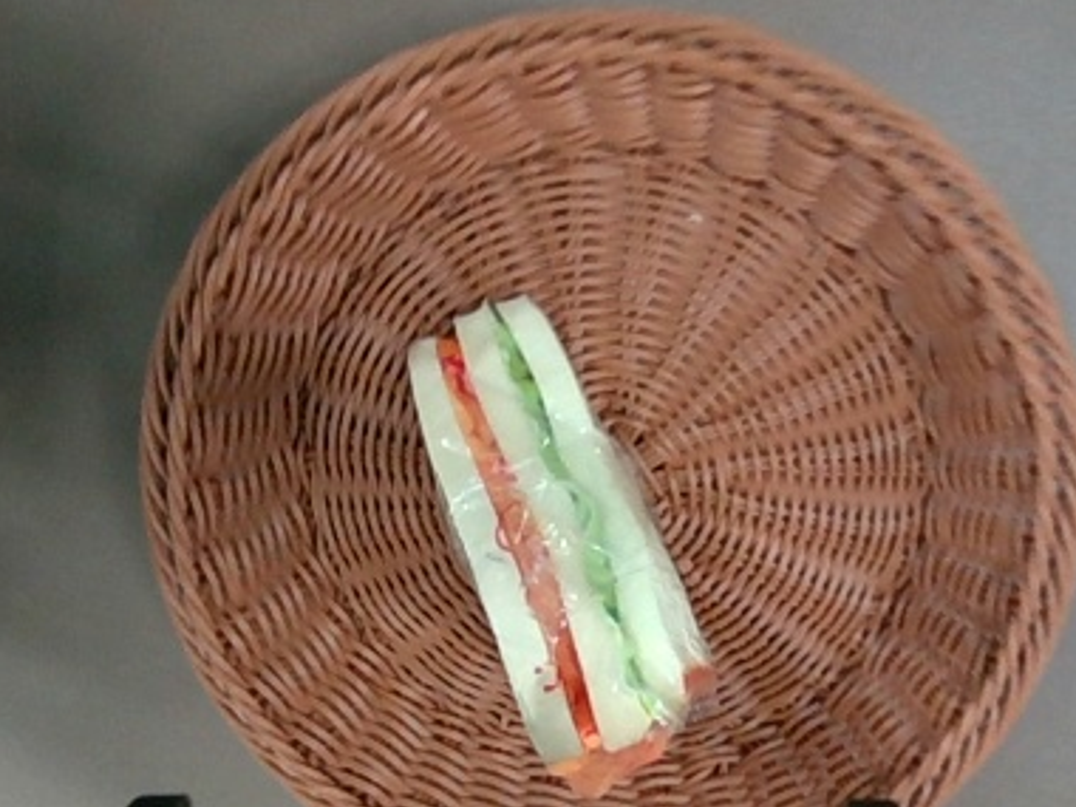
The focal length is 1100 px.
Should the robot plan a wider path for the sandwich than for the basket located at 884,278?
=> no
If a lid made to fit the sandwich were put over the basket located at 884,278, would it be too small?
=> yes
